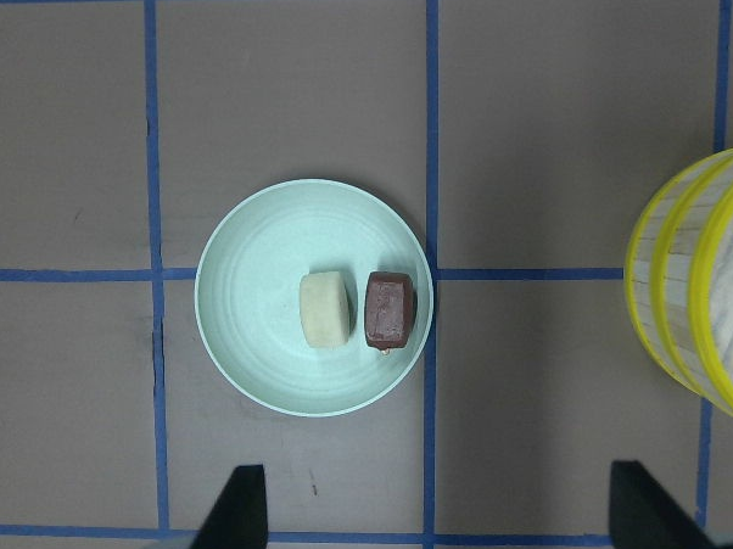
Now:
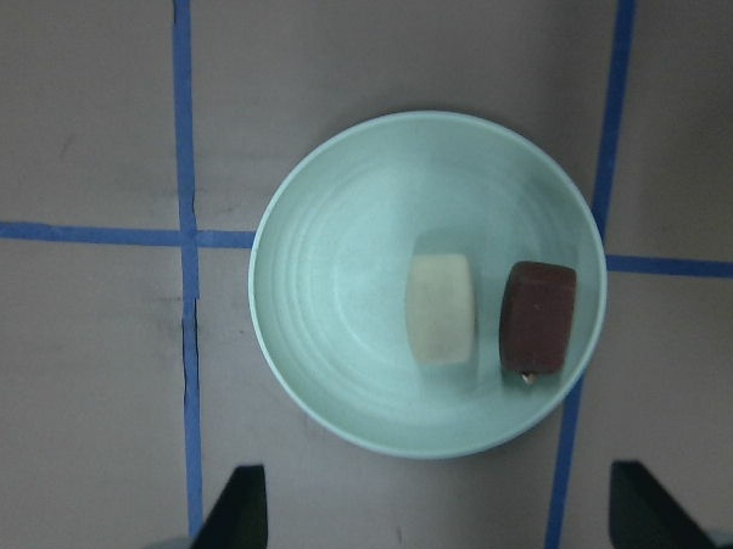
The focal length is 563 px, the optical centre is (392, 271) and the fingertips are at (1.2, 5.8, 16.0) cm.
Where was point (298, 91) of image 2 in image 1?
[228, 172]
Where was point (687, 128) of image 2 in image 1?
[482, 181]
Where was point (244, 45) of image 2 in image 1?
[192, 145]
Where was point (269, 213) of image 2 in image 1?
[206, 252]
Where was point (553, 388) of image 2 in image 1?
[408, 360]
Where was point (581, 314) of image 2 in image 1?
[421, 308]
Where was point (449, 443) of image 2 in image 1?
[342, 406]
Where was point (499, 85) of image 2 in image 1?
[357, 159]
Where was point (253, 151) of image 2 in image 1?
[199, 213]
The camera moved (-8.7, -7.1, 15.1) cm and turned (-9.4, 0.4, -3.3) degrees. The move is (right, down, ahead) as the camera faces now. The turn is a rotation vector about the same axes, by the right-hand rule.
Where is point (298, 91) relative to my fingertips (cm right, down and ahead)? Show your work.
Same point in image 1: (228, 172)
Lens distortion: small
Without the rotation = (228, 172) rotated by (9.4, -0.4, 3.3) degrees = (225, 63)
Disparity in x = 225 − 298 = -73 px
Pixels from centre = 225 − 392 = -167 px
Depth = (focal length × move right − pixels from centre × move ahead) / disparity = (563 × (-8.7) − (-167) × 15.1) / (-73) = (-4898.1 − (-2521.7)) / (-73) = -2376.4 / (-73) = 32.6 cm
Right of the camera = (x − centre x) × depth / focal length = (298 − 392) × 32.6 / 563 = -5.4 cm
Down from the camera = (y − centre y) × depth / focal length = (91 − 271) × 32.6 / 563 = -10.4 cm
From the fingertips = (right, down, depth) − fingertips = (-5.4, -10.4, 32.6) − (1.2, 5.8, 16.0) = (-6.6, -16.2, 16.6) cm
Is that point where the fingertips would close? no
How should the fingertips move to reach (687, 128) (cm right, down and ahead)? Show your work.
Same point in image 1: (482, 181)
Lens distortion: small
Without the rotation = (482, 181) rotated by (9.4, -0.4, 3.3) degrees = (489, 89)
Disparity in x = 489 − 687 = -198 px
Pixels from centre = 489 − 392 = 97 px
Depth = (focal length × move right − pixels from centre × move ahead) / disparity = (563 × (-8.7) − 97 × 15.1) / (-198) = (-4898.1 − 1464.7) / (-198) = -6362.8 / (-198) = 32.1 cm
Right of the camera = (x − centre x) × depth / focal length = (687 − 392) × 32.1 / 563 = 16.8 cm
Down from the camera = (y − centre y) × depth / focal length = (128 − 271) × 32.1 / 563 = -8.2 cm
From the fingertips = (right, down, depth) − fingertips = (16.8, -8.2, 32.1) − (1.2, 5.8, 16.0) = (15.6, -14.0, 16.1) cm
Is that point where the fingertips would close? no
